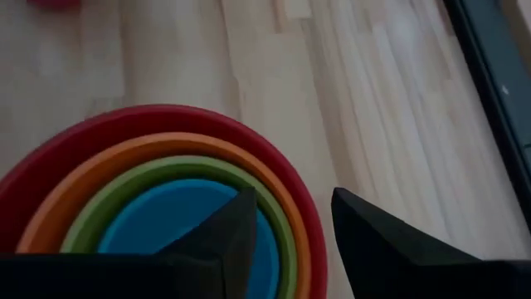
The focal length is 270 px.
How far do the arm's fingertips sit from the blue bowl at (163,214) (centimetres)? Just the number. 17.2
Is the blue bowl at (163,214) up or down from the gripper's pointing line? down
